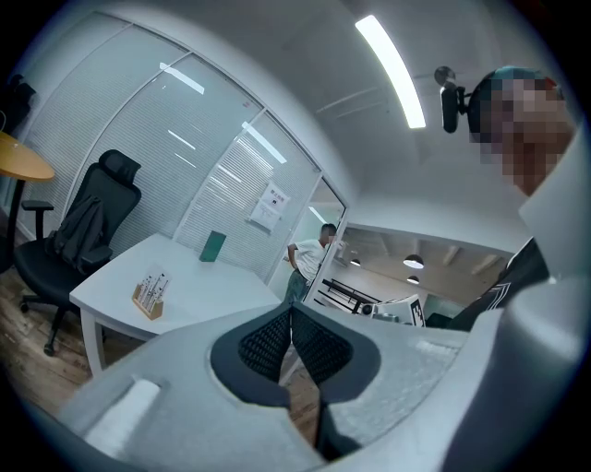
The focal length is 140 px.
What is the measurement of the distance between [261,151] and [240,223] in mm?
807

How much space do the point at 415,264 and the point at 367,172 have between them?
95.43 inches

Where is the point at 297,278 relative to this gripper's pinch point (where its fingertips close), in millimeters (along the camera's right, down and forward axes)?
(50, 597, 1839)

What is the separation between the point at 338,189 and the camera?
220.0 cm

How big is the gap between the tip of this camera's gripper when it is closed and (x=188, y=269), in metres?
0.891

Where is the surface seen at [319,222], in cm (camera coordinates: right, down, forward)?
(39.1, -17.5, 212.8)

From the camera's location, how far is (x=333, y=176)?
6.889 feet

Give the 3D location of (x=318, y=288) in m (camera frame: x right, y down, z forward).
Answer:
(0.416, 0.931, 2.271)

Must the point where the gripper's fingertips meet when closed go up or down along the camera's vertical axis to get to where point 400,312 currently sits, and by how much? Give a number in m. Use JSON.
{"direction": "down", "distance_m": 0.058}

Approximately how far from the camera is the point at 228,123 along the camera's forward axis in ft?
3.570

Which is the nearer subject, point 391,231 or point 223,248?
point 223,248

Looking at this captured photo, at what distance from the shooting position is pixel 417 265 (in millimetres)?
2612

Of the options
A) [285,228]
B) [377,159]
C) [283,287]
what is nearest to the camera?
[285,228]

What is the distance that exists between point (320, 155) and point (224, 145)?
1335mm

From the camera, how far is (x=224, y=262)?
130.6 cm

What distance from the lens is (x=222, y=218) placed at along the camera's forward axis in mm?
1234

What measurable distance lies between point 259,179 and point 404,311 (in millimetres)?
1518

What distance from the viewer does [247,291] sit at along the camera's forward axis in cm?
88.5

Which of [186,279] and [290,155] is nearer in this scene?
[186,279]

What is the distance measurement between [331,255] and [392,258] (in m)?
4.244

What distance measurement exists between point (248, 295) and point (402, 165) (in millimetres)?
3278

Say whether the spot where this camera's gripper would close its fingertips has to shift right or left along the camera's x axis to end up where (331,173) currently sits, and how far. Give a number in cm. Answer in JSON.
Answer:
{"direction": "right", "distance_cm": 58.0}

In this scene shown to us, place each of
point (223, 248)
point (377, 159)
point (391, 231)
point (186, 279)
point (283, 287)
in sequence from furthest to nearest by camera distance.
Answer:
point (377, 159) > point (391, 231) > point (283, 287) > point (223, 248) > point (186, 279)

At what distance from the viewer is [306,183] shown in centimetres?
179.9

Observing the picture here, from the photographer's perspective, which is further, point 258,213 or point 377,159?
point 377,159

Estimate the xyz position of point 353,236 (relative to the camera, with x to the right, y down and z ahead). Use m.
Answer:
(2.388, 0.105, 5.342)

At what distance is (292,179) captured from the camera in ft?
5.423
